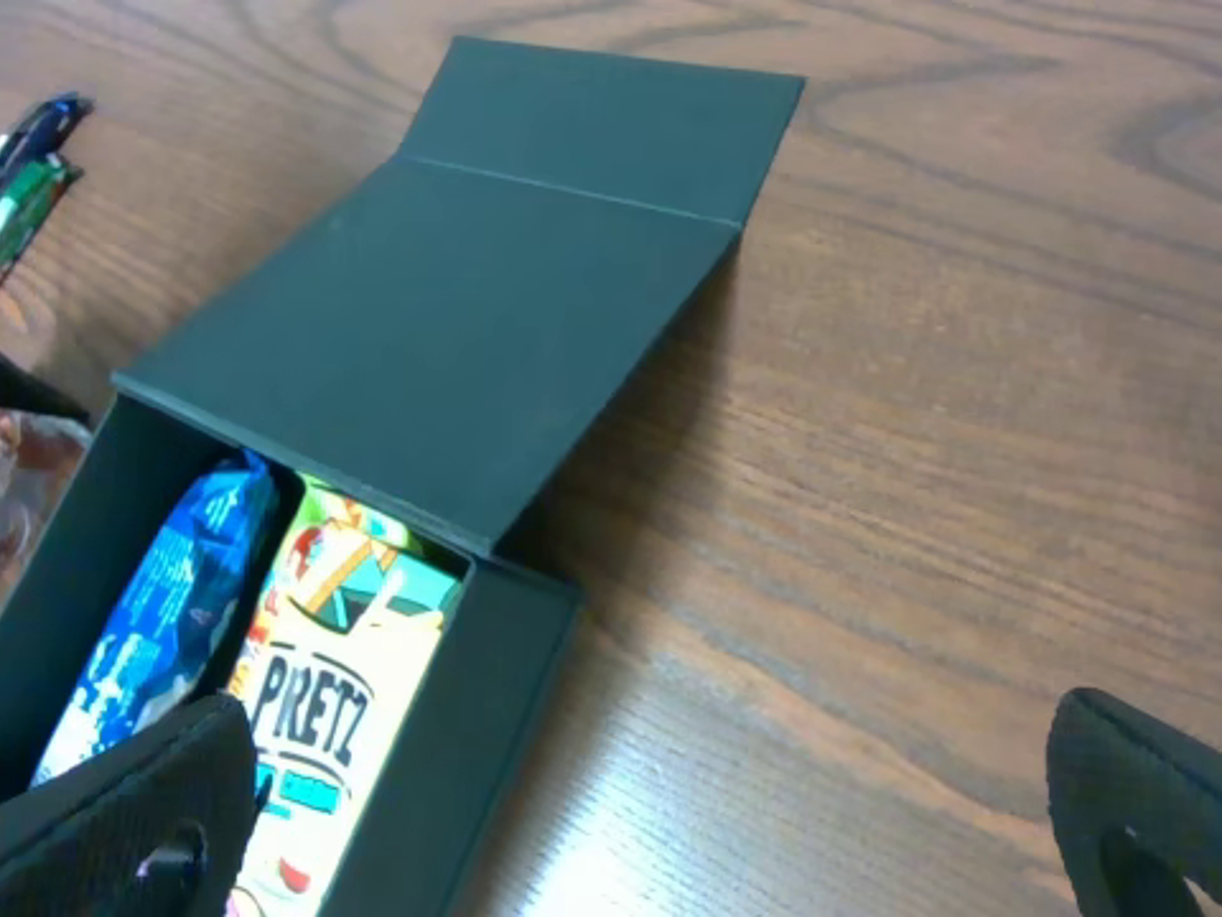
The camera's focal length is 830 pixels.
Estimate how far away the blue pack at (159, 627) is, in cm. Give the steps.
True span ≈ 4.3 cm
Endpoints: (118, 604), (209, 656)
Span in pixels = √((209 − 118)² + (656 − 604)²) = 105 px
Depth = focal length × true span ÷ span in pixels = 830 × 4.3 ÷ 105 = 34.0 cm
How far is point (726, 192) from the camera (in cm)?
36.1
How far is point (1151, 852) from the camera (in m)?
0.077
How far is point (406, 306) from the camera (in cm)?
34.3
